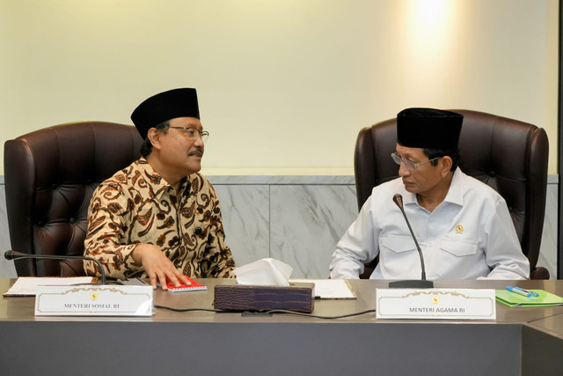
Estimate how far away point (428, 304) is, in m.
4.106
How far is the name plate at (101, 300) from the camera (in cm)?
411.1
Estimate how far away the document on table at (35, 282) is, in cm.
465.8
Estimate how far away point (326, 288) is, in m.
4.632
